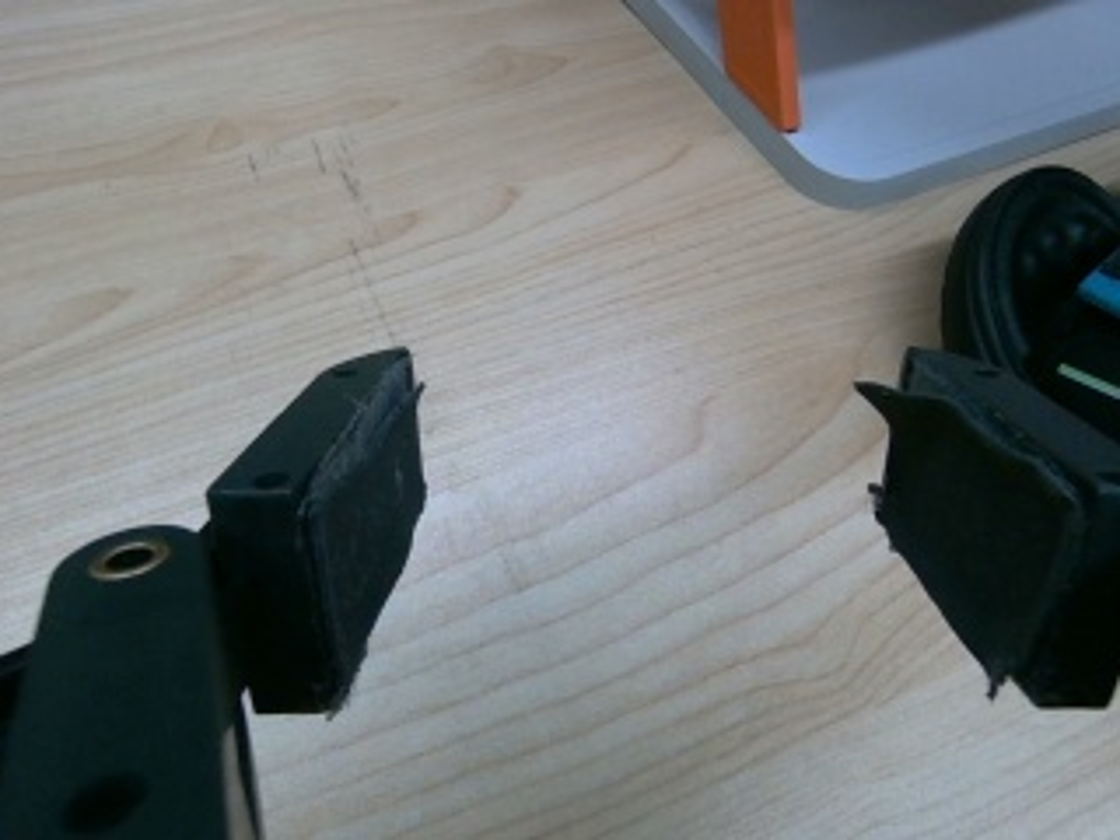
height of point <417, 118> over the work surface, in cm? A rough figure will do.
0

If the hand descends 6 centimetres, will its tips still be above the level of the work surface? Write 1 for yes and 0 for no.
1

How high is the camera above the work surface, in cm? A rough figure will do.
17

